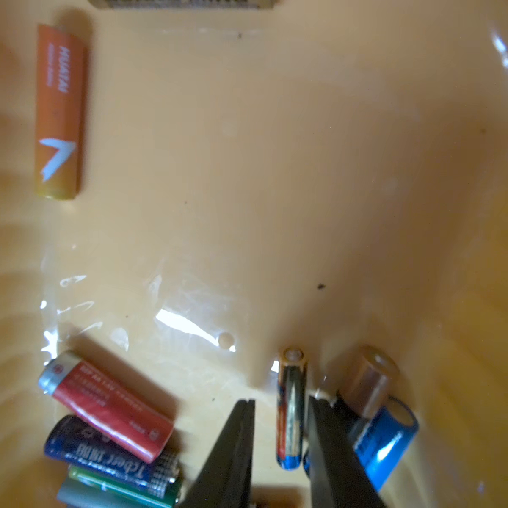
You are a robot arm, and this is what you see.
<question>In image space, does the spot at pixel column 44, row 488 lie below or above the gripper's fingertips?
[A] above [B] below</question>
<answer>B</answer>
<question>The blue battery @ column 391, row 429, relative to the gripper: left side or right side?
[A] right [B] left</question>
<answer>A</answer>
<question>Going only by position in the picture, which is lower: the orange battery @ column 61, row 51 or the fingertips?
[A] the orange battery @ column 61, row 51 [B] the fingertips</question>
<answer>B</answer>
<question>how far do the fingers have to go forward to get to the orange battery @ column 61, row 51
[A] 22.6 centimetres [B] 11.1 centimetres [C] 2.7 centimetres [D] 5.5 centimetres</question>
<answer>C</answer>
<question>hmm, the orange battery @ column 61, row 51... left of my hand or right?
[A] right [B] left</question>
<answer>B</answer>
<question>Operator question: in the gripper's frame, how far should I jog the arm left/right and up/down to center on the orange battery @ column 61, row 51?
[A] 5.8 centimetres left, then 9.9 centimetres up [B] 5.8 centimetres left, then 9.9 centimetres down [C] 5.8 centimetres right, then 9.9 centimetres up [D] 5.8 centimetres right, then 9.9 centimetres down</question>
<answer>A</answer>
